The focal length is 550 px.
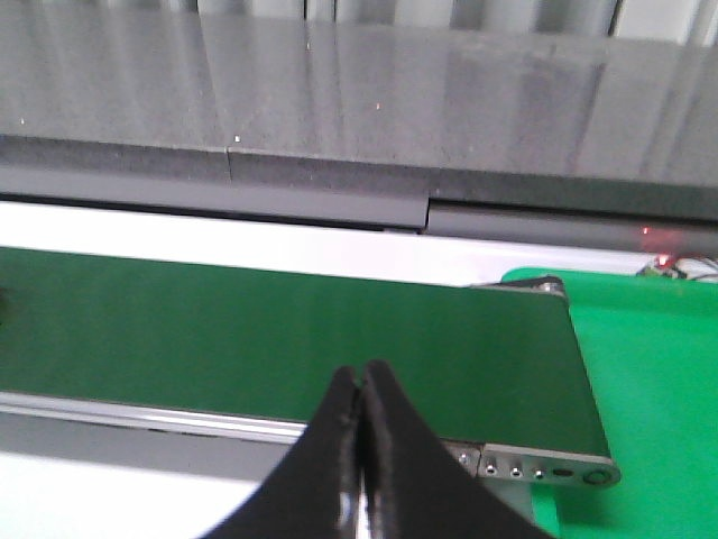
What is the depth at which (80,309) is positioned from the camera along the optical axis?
41.6 centimetres

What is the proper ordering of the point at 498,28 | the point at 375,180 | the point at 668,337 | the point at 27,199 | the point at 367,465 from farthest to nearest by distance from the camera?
1. the point at 498,28
2. the point at 27,199
3. the point at 375,180
4. the point at 668,337
5. the point at 367,465

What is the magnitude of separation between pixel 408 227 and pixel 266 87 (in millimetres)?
287

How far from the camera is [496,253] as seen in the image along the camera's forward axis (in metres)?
0.603

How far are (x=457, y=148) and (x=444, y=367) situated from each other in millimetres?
298

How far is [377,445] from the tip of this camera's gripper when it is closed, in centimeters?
3.4

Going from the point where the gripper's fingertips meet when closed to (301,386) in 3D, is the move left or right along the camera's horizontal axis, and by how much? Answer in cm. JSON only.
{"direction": "left", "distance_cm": 3.9}

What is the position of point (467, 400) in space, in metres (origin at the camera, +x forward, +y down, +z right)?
(0.355, 0.092, 0.072)

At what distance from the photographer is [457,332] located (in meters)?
0.404

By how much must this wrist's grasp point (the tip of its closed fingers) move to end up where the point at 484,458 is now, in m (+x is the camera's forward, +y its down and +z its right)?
(0.214, 0.088, 0.073)

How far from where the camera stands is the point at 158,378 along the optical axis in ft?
1.194

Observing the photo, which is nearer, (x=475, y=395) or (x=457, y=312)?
(x=475, y=395)

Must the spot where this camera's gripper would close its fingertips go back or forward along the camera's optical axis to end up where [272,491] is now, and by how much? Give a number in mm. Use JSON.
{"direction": "back", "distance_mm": 46}

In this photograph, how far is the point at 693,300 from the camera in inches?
20.13

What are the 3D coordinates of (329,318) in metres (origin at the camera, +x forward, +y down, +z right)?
(0.413, 0.046, -0.020)

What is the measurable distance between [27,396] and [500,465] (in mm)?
296

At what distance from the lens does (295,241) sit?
2.004 ft

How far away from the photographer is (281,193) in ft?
2.037

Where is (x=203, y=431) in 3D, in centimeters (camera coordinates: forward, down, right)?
(35.1, 11.1, -9.6)

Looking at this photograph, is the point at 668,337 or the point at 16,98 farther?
the point at 16,98

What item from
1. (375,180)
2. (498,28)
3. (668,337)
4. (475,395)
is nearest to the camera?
(475,395)

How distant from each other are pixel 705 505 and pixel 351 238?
390mm

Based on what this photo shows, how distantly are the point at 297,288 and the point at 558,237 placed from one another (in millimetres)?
327

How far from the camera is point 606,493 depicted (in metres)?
0.377

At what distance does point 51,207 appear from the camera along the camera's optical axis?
0.655 metres

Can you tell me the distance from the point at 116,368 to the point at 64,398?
34 millimetres
